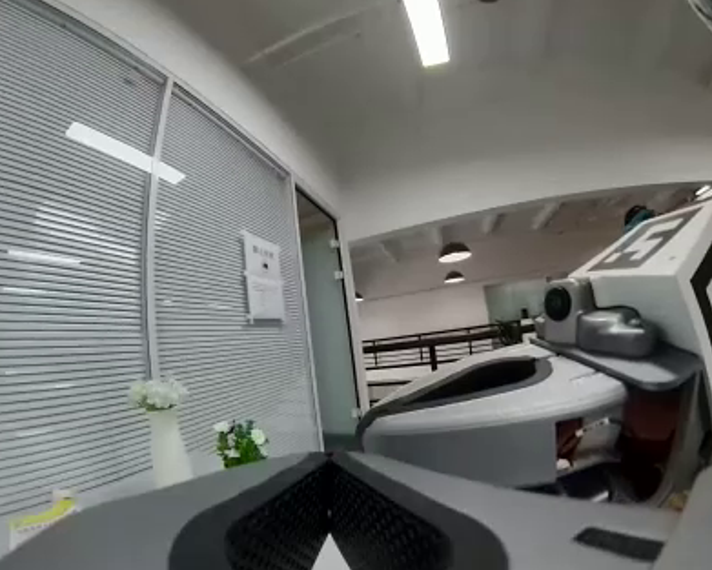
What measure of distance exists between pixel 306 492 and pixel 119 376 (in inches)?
37.31

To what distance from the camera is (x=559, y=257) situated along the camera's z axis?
415.3cm

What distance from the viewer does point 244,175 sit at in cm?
153.2

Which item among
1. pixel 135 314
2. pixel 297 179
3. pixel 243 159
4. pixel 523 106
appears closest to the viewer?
pixel 135 314

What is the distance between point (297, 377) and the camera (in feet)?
5.356

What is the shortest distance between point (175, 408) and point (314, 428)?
1.354 meters

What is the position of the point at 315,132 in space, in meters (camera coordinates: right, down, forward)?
(-0.410, -1.688, 2.801)

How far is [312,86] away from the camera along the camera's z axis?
2511 millimetres

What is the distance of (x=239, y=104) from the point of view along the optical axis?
61.67 inches

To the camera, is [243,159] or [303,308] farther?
[303,308]

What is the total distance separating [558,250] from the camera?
164.70 inches

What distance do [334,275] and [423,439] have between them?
2.749m

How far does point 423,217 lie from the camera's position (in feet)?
9.050

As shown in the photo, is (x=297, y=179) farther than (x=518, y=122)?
No

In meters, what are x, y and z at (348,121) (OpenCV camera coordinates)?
(-0.058, -1.989, 3.089)

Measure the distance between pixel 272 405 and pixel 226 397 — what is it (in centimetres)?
34.7

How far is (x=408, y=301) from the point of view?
5.035m

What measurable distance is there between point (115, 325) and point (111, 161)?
61.0cm

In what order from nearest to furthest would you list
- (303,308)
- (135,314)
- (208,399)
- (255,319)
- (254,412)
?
(135,314) < (208,399) < (254,412) < (255,319) < (303,308)

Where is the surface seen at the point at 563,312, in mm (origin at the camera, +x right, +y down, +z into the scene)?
(108, 12, 125)

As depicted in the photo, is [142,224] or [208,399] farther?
[208,399]

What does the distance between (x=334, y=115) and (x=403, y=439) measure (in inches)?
139.39

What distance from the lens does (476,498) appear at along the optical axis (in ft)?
0.194
